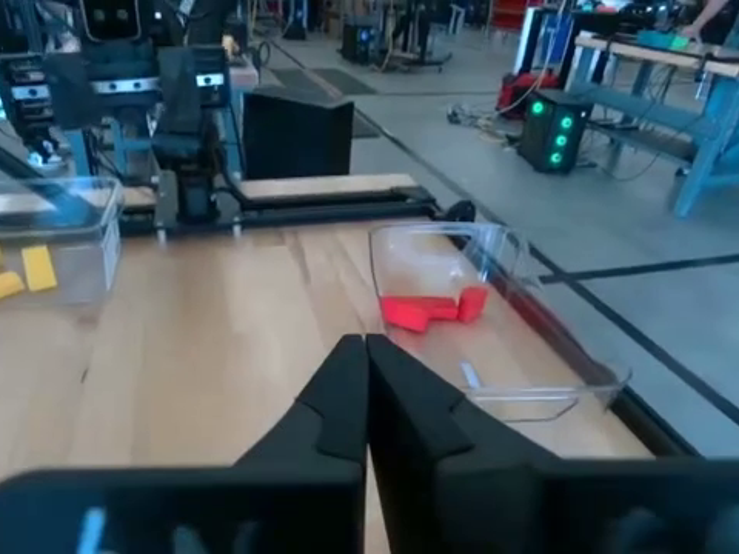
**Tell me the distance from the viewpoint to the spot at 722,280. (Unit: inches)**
95.6 in

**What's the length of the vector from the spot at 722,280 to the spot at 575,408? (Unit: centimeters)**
240.3 cm

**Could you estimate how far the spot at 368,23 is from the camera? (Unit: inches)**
208.4 in

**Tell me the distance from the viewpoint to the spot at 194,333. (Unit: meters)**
0.520 m

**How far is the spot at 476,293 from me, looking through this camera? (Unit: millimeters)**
575 mm

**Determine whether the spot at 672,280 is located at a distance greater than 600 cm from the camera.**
No

